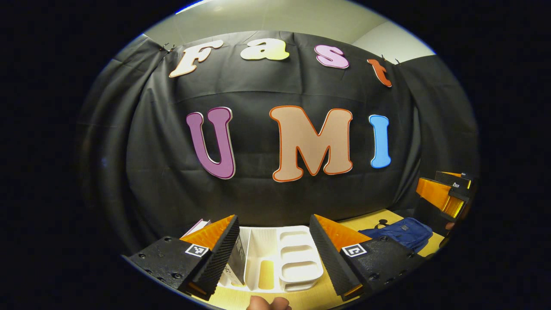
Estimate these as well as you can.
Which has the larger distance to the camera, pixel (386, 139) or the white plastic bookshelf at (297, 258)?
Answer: Pixel (386, 139) is further away.
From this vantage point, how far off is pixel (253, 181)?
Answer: It's roughly 54.7 centimeters from the lens.
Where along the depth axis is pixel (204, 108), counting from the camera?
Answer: 51.4 centimeters, roughly.
